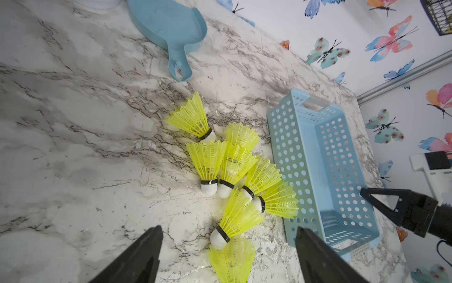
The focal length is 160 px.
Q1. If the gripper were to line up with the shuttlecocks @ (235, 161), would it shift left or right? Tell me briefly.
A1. right

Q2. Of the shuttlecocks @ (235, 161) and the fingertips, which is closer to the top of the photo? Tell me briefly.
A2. The shuttlecocks @ (235, 161) is nearer the top of the photo than the fingertips.

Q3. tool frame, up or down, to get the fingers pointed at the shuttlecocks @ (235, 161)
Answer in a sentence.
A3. Go down.

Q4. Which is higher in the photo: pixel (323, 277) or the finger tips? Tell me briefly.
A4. The finger tips are higher in the photo.

